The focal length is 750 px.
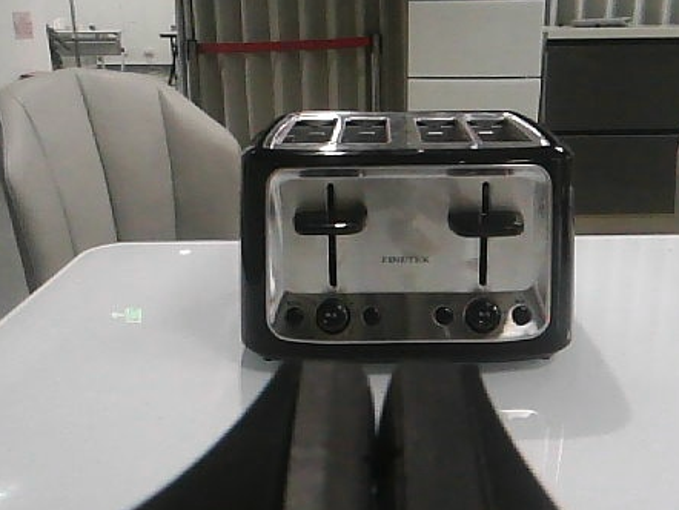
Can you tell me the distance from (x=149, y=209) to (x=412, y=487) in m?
1.640

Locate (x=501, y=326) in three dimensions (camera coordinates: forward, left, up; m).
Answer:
(0.574, -0.125, -0.055)

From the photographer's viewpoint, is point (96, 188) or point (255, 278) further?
point (96, 188)

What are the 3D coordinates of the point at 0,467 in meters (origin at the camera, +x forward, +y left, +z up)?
(0.492, 0.212, -0.134)

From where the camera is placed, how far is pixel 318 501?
84 millimetres

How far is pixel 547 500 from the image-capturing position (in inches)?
3.35

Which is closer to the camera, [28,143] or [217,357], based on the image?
[217,357]

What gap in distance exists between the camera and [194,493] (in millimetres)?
82

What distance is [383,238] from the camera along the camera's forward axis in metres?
0.568

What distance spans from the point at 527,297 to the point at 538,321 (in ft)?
0.068

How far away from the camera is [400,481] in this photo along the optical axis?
0.086 m

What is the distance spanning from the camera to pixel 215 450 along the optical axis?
9.2 centimetres

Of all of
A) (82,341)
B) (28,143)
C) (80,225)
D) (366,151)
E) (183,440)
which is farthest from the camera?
(80,225)

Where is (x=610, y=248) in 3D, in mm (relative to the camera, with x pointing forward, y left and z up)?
(882, -323, 8)

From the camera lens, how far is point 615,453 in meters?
0.476

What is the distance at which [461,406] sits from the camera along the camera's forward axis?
102mm

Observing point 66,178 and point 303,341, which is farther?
point 66,178

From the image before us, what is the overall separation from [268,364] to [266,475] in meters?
0.537

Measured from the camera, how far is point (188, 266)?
863mm

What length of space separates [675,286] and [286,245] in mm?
428

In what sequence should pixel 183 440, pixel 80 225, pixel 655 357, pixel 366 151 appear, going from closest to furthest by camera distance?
pixel 183 440, pixel 366 151, pixel 655 357, pixel 80 225

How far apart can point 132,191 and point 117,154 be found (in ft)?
0.273

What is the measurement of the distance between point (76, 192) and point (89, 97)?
0.205 metres
